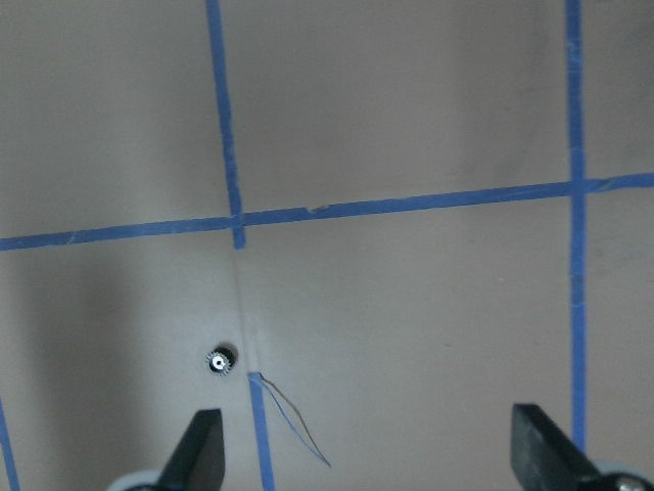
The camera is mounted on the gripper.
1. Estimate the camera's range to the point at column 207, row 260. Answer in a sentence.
From the viewpoint of this photo, the point at column 207, row 260 is 0.372 m away.
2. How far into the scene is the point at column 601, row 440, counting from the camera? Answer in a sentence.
From where the picture was taken, the point at column 601, row 440 is about 0.359 m away.
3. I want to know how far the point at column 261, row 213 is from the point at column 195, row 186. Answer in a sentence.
Measured point to point, the point at column 261, row 213 and the point at column 195, row 186 are 0.054 m apart.
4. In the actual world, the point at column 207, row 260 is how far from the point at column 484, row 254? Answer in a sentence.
The estimated distance from the point at column 484, row 254 to the point at column 207, row 260 is 0.210 m.
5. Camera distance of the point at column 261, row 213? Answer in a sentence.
The camera sees the point at column 261, row 213 at a depth of 0.361 m.
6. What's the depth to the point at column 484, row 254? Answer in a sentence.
The point at column 484, row 254 lies at roughly 0.346 m from the camera.
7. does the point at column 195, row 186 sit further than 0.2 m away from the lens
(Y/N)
Y.
